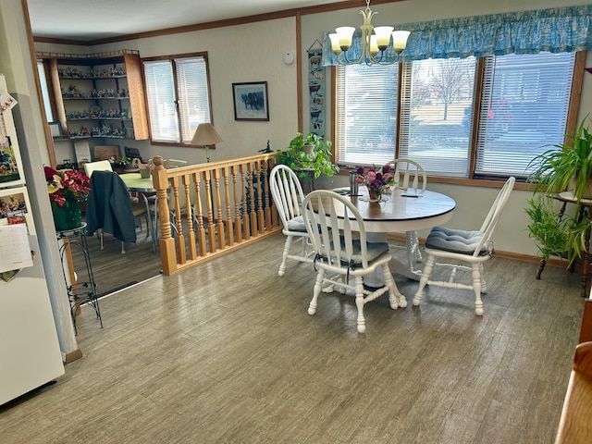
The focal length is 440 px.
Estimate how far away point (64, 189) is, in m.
2.49
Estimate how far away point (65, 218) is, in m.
2.57
